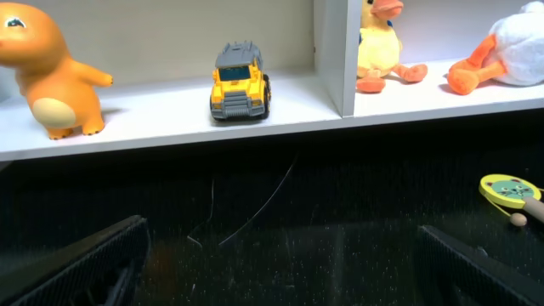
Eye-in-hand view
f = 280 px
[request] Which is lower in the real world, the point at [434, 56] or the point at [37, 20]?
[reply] The point at [434, 56] is lower.
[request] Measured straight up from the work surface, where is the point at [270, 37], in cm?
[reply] It's 14.0 cm up.
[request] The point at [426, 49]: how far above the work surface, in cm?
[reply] Its height is 10.5 cm.
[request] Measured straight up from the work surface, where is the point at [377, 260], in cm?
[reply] It's 0.0 cm up.
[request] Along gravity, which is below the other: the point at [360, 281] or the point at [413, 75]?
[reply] The point at [360, 281] is lower.
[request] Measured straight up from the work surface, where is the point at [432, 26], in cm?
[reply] Its height is 13.7 cm.
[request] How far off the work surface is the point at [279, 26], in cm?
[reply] Its height is 15.4 cm.
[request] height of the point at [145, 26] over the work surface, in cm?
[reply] It's 17.8 cm up.
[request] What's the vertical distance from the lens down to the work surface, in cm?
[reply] The camera is at 23.0 cm.
